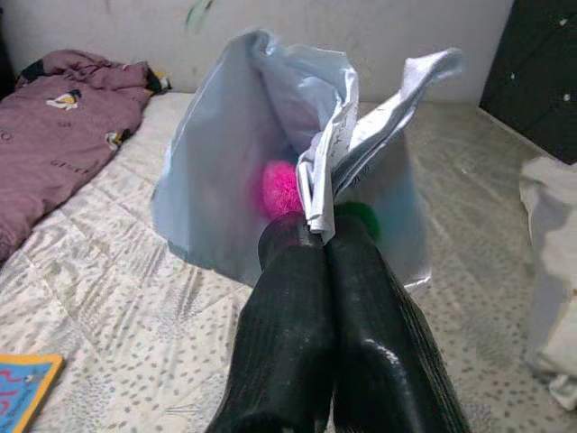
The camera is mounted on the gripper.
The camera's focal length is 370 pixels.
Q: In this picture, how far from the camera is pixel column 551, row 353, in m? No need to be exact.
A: 0.45 metres.
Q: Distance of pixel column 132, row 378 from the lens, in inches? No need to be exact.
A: 18 inches.
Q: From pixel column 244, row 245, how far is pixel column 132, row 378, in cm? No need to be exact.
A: 43 centimetres.
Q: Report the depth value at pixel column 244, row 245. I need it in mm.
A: 112 millimetres.
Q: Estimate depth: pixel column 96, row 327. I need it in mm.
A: 512 millimetres.
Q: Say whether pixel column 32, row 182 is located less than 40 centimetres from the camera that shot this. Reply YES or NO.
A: NO.
